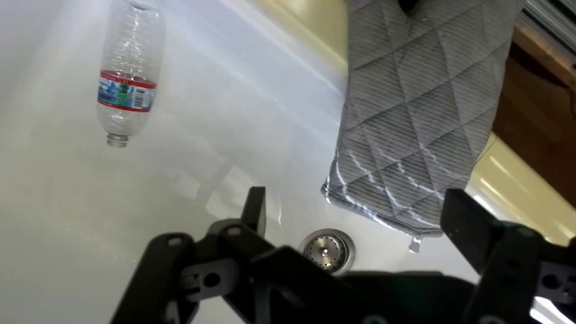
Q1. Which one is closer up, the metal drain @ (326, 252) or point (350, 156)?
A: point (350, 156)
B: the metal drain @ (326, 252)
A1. A

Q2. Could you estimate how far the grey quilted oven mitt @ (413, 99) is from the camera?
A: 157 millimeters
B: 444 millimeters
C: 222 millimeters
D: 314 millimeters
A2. D

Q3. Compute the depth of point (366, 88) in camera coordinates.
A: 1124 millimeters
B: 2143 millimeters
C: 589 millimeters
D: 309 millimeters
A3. D

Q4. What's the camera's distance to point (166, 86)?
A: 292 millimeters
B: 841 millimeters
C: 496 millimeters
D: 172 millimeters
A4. C

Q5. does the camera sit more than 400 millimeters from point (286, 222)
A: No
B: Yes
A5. B

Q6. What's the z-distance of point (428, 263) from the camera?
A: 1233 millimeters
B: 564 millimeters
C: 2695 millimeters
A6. B

